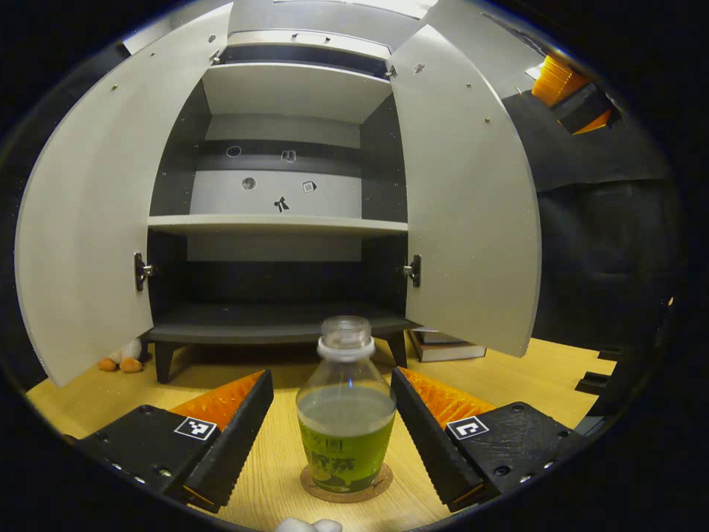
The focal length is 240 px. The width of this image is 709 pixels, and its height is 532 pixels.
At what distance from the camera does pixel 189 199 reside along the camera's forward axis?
1.530 feet

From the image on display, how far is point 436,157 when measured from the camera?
337mm

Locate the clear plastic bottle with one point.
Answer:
(346,414)

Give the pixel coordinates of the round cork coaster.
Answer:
[348, 496]

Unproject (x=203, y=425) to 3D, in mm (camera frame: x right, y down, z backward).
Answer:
(-61, 76, -61)

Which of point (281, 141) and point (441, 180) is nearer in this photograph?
point (441, 180)

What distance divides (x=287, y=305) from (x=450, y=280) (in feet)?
1.21

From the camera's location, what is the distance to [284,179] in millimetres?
589

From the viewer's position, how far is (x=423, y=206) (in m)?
0.38

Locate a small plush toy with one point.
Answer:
[120,358]

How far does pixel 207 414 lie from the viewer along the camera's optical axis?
0.07 metres

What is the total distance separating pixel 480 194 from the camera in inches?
10.47

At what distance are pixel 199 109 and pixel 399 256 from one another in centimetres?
62.7

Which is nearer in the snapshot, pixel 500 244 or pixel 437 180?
pixel 500 244

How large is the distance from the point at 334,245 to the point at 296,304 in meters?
0.20

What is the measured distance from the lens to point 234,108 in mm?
468

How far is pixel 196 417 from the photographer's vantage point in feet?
0.23

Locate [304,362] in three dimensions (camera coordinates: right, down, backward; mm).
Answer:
(-104, 237, -463)

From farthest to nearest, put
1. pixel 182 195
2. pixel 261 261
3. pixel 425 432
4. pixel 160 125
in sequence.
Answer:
1. pixel 261 261
2. pixel 182 195
3. pixel 160 125
4. pixel 425 432

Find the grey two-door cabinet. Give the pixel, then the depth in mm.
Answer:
(279, 199), 586 mm

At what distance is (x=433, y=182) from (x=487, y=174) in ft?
0.38

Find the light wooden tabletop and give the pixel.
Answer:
(526, 377)
